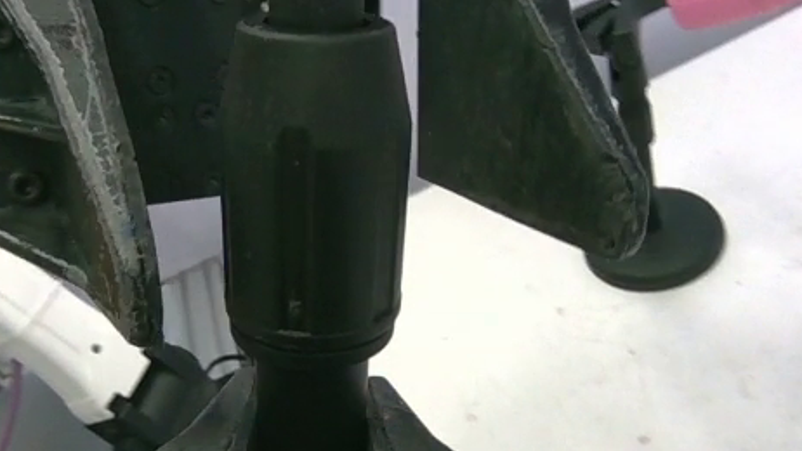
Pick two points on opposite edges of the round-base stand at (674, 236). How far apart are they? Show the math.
Real span ≈ 10.4 cm
Edges: (622, 289), (708, 203)
Span in pixels = √((708 − 622)² + (289 − 203)²) = 122 px
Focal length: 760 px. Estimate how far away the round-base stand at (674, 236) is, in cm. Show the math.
Depth = focal length × real span ÷ span in pixels = 760 × 10.4 ÷ 122 = 64.8 cm
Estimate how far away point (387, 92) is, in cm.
8.7
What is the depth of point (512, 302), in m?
0.650
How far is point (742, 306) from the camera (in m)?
0.561
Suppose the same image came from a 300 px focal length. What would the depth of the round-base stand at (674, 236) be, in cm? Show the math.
Depth = focal length × real span ÷ span in pixels = 300 × 10.4 ÷ 122 = 25.6 cm
